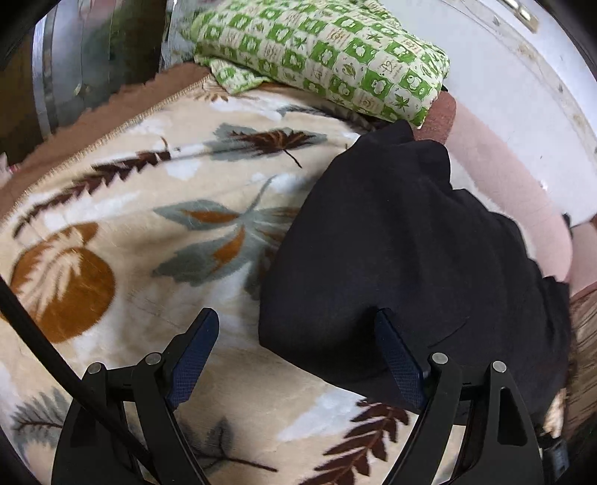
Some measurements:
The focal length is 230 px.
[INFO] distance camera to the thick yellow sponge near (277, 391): No thick yellow sponge visible.
[INFO] depth of the black garment near (403, 243): 12.9 centimeters.
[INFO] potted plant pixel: Potted plant not visible.
